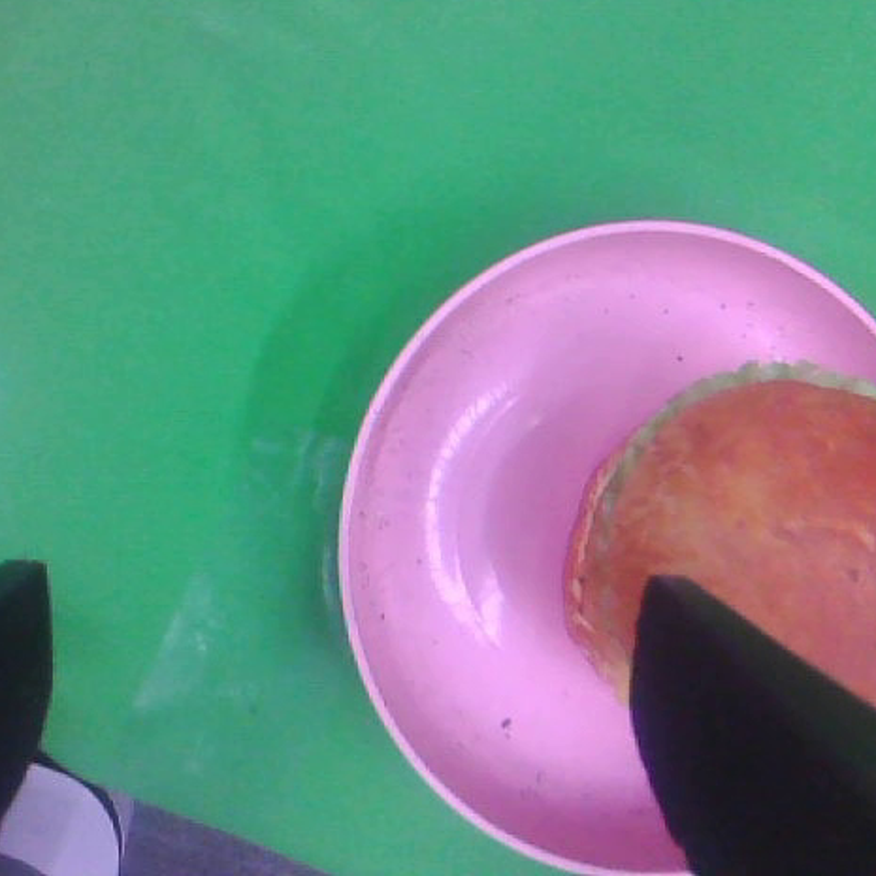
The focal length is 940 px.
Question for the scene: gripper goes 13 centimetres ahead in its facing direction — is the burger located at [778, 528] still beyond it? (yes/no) No
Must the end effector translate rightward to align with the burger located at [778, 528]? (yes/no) Yes
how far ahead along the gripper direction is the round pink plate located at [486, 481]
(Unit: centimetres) 18.4 centimetres
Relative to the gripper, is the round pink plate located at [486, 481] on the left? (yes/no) No
